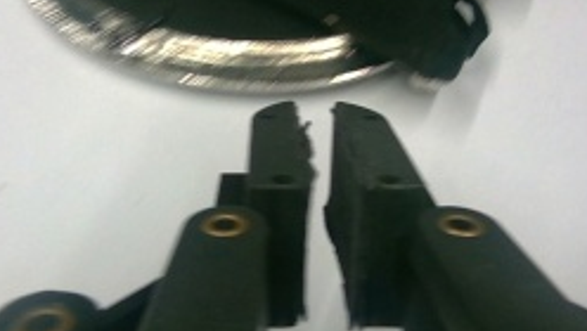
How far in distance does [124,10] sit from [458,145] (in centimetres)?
11.9

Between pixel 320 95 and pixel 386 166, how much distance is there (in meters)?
0.086

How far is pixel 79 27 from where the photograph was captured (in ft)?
0.594

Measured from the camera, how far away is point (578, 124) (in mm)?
154

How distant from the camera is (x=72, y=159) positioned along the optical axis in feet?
0.520

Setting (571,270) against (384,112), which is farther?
(384,112)

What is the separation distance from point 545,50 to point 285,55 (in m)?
0.086

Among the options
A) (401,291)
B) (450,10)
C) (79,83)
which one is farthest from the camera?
(79,83)

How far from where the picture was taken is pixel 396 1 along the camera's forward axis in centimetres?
15.7

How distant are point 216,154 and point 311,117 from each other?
0.104 feet

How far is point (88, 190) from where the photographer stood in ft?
0.500

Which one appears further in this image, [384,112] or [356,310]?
[384,112]

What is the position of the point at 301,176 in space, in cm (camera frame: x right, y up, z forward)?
(0.1, -0.2, 8.0)

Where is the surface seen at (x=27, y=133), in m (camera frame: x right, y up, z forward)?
(-0.087, 0.010, 0.165)

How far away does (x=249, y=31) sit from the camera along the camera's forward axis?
16.6 cm

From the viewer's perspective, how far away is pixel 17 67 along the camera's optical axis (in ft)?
0.591

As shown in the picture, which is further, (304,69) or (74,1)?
(74,1)

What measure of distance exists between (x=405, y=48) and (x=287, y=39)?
0.037 metres

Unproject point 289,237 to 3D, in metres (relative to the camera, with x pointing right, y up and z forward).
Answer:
(-0.001, -0.011, 0.079)

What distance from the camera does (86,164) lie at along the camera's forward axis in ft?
0.516

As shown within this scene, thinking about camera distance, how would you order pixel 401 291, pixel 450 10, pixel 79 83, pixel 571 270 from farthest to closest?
pixel 79 83, pixel 450 10, pixel 571 270, pixel 401 291

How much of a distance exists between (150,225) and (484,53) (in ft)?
0.393

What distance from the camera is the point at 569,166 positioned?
147 mm
